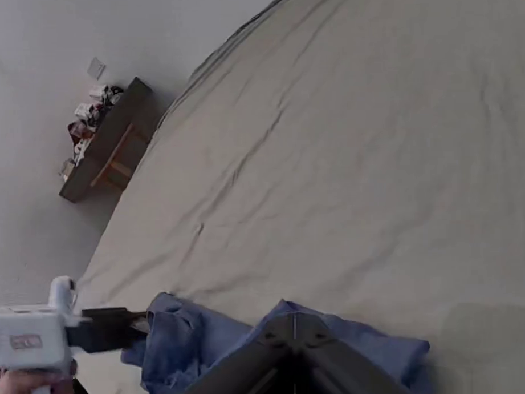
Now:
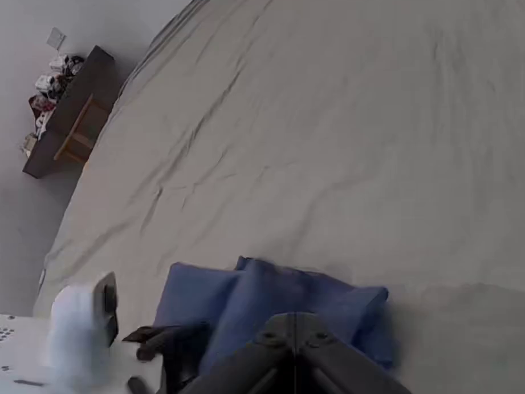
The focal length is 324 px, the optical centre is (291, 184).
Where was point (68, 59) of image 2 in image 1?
[108, 88]
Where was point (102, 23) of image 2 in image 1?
[141, 55]
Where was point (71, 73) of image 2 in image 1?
[110, 102]
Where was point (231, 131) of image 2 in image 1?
[274, 170]
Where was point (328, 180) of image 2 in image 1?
[376, 225]
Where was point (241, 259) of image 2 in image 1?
[282, 302]
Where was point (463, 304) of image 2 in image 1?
[511, 352]
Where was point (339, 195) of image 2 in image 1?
[387, 240]
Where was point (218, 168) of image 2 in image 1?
[262, 207]
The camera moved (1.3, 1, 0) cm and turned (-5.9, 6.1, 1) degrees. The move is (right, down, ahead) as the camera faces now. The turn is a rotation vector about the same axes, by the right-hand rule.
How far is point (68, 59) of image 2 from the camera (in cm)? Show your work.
Same point in image 1: (108, 88)
Lens distortion: too large to triangulate
Depth ≈ 160.5 cm
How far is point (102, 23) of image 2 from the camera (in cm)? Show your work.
Same point in image 1: (141, 55)
Lens distortion: too large to triangulate
Depth ≈ 146.3 cm
